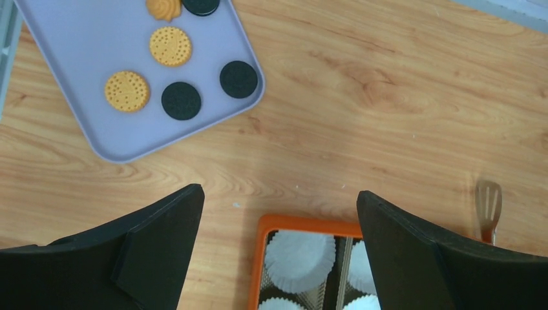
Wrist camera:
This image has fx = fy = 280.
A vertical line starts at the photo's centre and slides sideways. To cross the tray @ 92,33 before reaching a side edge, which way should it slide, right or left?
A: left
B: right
A

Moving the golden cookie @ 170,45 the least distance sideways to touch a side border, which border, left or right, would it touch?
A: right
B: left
B

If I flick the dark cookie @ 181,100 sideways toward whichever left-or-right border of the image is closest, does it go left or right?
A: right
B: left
B

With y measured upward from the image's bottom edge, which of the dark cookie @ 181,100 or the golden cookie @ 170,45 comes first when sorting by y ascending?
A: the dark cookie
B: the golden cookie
A

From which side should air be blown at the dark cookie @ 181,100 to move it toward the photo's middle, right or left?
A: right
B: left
B

